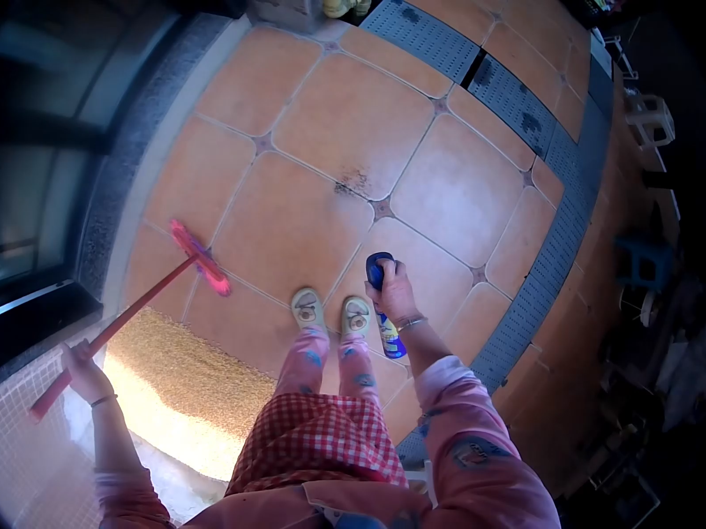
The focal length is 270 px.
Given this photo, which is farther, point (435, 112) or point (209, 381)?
point (209, 381)

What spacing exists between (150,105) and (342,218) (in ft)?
2.89

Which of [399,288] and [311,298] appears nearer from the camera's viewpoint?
[399,288]

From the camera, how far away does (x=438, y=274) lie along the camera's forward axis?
1.06m

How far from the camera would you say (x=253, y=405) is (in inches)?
43.92

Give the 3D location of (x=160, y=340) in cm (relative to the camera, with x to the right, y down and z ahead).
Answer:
(-89.4, 35.7, 100.6)

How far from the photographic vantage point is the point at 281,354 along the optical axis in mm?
1086

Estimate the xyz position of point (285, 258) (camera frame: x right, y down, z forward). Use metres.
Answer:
(-0.253, -0.023, 1.003)

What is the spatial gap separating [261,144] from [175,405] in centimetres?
137.1

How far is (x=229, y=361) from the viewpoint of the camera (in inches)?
41.45

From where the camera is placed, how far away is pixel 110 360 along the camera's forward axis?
995 millimetres

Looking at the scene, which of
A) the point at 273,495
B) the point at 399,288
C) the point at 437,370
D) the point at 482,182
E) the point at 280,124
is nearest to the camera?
the point at 273,495

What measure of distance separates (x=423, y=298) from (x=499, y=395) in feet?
2.69

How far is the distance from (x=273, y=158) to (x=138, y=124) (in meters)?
0.57

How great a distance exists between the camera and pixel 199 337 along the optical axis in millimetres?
1028

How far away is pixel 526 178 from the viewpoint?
99.9cm

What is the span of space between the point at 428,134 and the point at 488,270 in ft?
2.00

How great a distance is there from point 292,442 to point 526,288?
116.4cm

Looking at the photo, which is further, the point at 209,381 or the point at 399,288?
the point at 209,381

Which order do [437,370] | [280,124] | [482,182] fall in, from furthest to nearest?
[482,182] → [280,124] → [437,370]

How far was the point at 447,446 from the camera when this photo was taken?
10.04 inches

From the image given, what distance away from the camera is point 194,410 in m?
1.10

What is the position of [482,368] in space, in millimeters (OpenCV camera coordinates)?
(653, 514, 1177)
